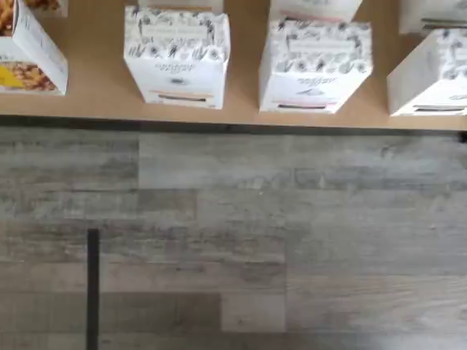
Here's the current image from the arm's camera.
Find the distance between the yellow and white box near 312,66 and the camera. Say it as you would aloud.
fifty-eight centimetres
